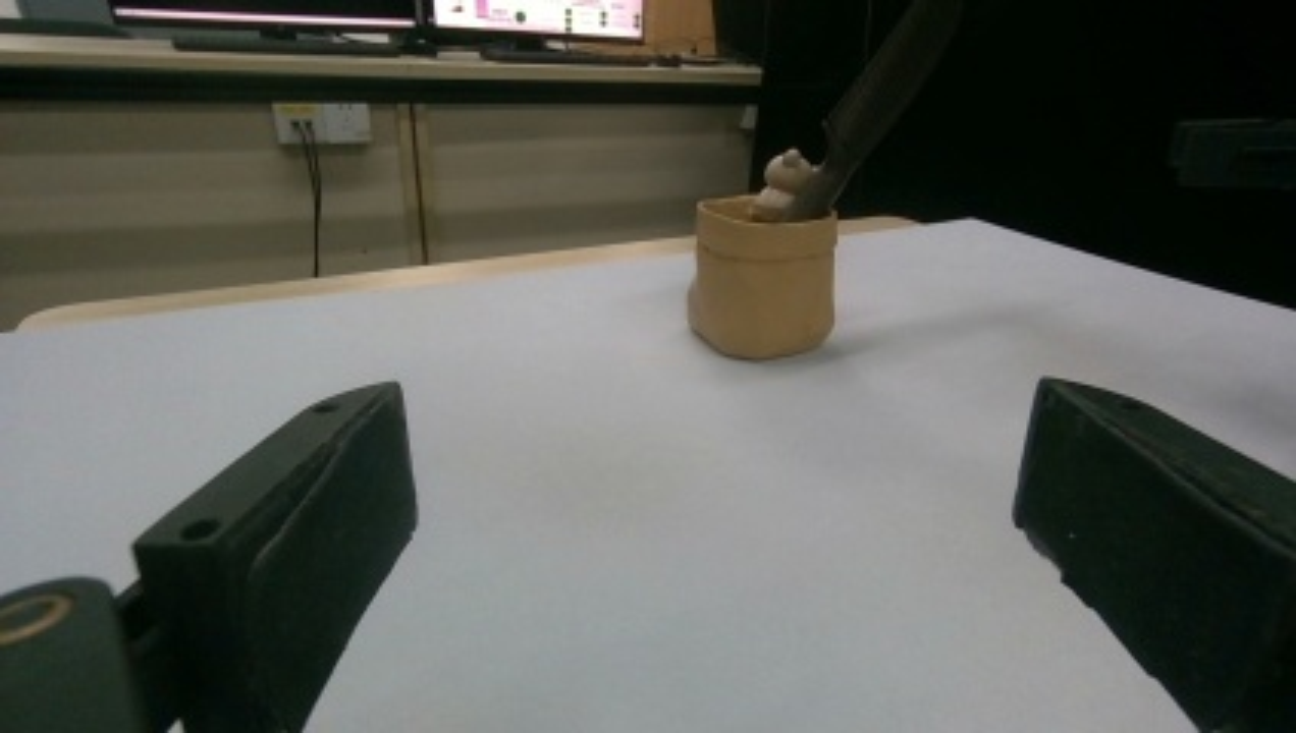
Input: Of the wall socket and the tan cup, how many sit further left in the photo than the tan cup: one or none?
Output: One.
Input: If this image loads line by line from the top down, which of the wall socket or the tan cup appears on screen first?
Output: The wall socket.
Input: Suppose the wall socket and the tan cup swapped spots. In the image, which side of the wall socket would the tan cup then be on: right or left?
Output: Left.
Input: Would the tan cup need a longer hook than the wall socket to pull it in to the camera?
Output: No.
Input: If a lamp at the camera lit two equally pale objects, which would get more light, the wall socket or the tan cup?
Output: The tan cup.
